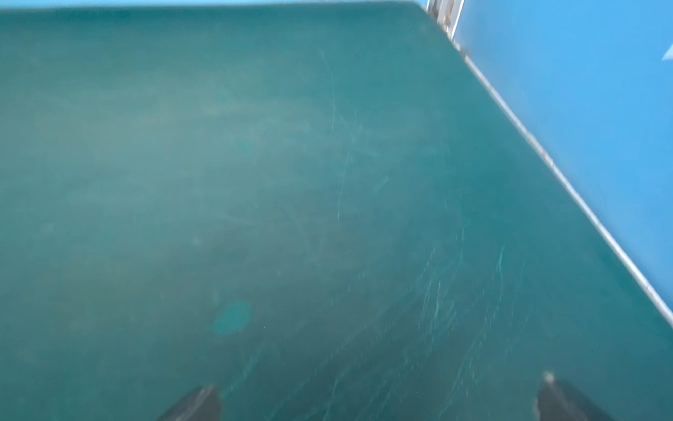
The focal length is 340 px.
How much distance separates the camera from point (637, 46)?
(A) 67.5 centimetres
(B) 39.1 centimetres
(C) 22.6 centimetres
C
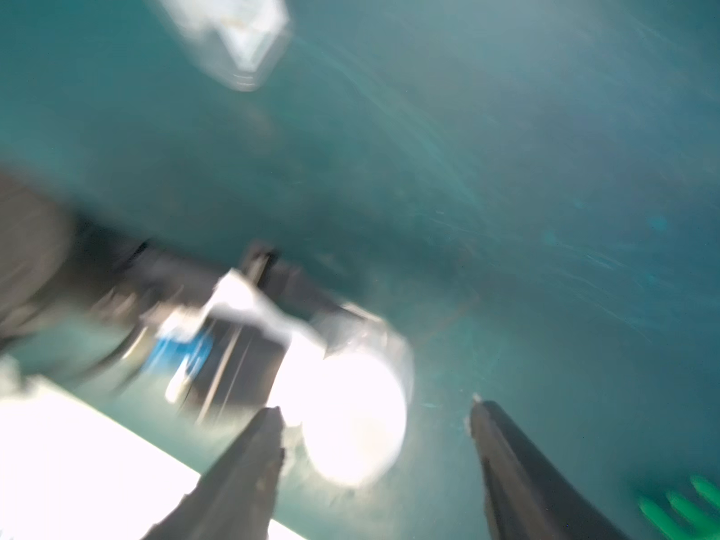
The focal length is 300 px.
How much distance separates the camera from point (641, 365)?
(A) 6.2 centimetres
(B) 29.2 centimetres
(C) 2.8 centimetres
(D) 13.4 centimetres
B
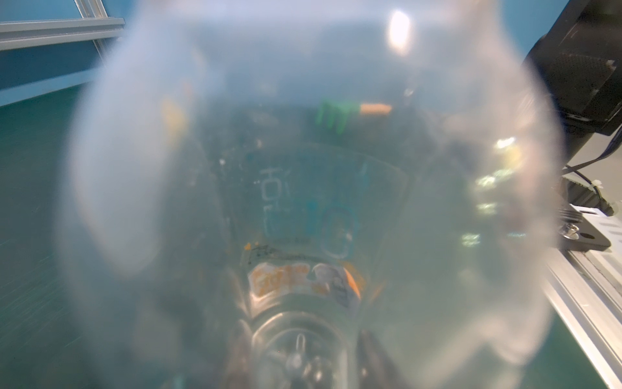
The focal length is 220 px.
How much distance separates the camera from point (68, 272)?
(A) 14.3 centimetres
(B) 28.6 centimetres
A
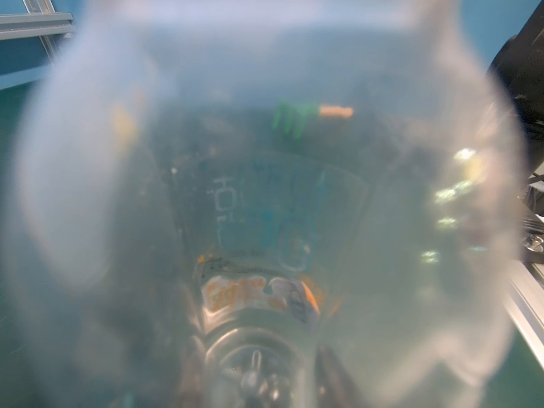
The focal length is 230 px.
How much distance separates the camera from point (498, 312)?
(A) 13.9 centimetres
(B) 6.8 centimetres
A
